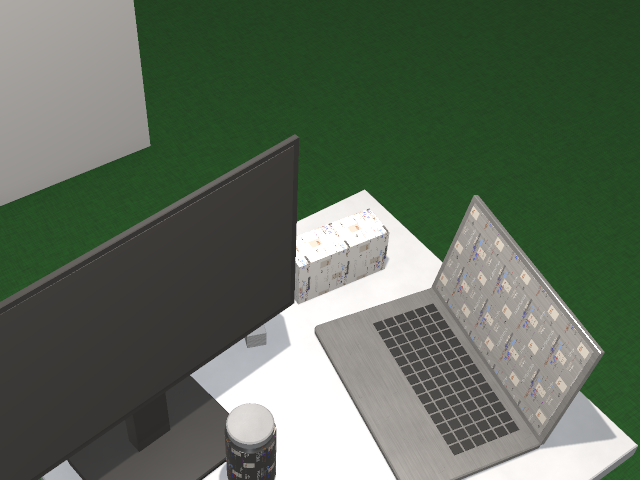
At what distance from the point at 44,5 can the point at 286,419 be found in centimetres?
149.2

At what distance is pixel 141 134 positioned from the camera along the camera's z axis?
2918mm

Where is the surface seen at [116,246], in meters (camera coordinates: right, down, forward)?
(-0.226, 0.007, 1.058)

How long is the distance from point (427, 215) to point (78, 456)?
5.384ft

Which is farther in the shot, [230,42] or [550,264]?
[230,42]

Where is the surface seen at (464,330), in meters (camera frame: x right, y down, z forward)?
(0.232, 0.145, 1.530)

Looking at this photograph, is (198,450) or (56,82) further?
(56,82)

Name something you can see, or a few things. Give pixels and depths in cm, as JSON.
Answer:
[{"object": "box", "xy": [339, 254], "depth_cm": 154.3}, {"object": "laptop", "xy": [464, 359], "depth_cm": 149.5}]

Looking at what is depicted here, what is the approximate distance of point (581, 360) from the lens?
4.270 feet

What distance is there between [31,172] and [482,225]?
1693 millimetres

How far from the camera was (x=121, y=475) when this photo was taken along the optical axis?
1335 millimetres

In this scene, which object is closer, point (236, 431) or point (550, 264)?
point (236, 431)

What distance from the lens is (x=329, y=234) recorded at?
1.562 metres

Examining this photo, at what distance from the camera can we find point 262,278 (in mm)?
1316

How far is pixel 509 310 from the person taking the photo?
4.676 ft

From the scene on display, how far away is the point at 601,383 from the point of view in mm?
2410

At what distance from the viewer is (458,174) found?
2.939 metres

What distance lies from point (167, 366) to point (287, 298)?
8.56 inches
